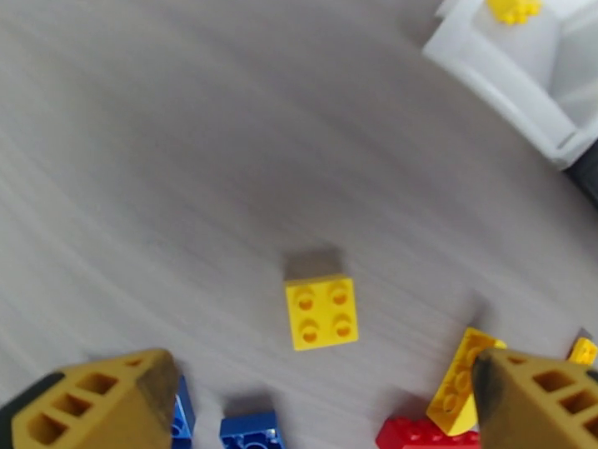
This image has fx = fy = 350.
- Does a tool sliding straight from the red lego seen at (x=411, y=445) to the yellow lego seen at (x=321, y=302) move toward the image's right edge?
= no
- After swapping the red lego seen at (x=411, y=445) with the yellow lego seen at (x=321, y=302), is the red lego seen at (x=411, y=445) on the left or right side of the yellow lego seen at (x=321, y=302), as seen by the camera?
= left
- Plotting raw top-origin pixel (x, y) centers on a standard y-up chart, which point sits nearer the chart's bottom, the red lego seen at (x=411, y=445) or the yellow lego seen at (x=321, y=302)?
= the yellow lego
